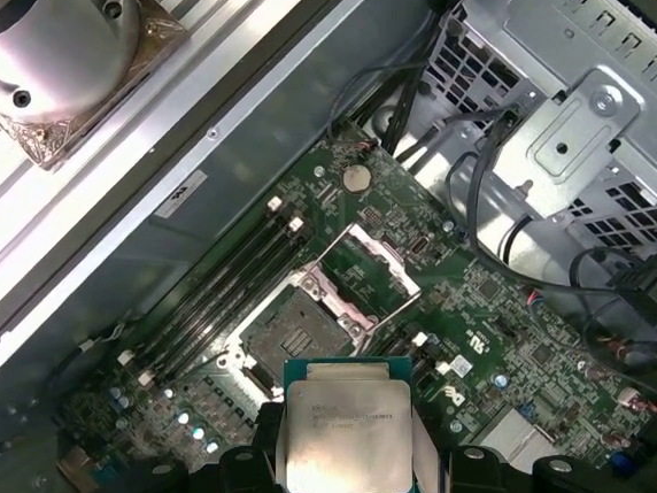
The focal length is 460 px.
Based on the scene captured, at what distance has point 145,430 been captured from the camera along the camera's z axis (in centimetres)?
32.0

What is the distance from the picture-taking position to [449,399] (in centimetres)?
32.0

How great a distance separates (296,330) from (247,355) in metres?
0.04

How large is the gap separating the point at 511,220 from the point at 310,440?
0.824 ft

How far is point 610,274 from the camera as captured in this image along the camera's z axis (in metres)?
0.34

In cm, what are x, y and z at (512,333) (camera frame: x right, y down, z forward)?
(12.7, 6.0, 31.4)

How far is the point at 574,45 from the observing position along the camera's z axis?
253 millimetres

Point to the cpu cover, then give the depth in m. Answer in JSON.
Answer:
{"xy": [365, 274], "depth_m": 0.327}

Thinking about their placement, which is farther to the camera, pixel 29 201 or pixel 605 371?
pixel 29 201

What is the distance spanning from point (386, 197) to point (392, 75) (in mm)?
99

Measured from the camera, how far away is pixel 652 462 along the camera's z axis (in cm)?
28.9

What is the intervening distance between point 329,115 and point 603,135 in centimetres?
16.6

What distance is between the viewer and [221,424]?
31.9 centimetres

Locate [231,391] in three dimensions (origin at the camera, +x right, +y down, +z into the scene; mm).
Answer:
(-69, 102, 321)

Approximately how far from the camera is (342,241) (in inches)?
12.93

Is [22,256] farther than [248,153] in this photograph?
Yes

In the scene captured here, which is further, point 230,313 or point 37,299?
point 230,313

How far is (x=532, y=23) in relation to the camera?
254 mm
